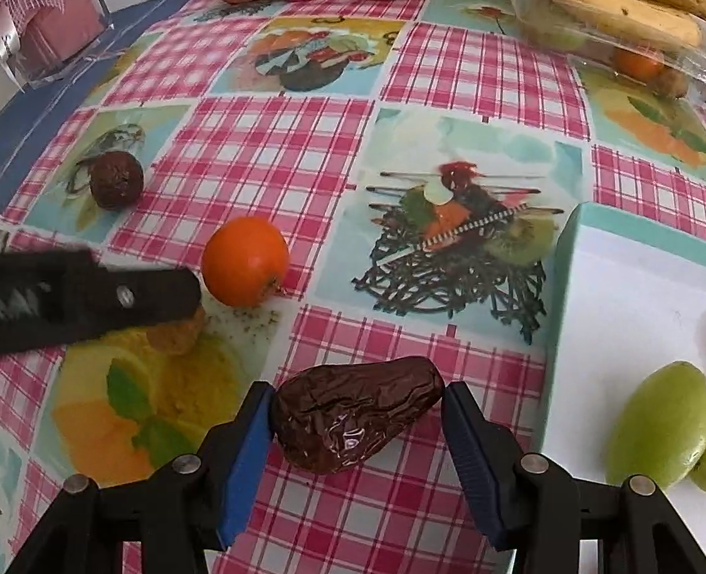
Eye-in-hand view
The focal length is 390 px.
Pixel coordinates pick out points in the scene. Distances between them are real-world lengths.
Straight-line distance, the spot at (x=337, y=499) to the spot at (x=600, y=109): 25.3 centimeters.
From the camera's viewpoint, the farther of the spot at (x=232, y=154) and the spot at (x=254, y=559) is the spot at (x=232, y=154).
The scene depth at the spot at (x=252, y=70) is 23.2 centimeters.
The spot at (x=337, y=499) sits 12.3 centimeters from the camera.
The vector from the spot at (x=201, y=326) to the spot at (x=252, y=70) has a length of 18.4 centimeters.
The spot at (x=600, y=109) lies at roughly 18.4 centimeters from the camera.
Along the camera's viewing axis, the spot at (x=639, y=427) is 9.3 centimeters out.
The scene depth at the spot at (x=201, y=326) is 15.8 centimeters.
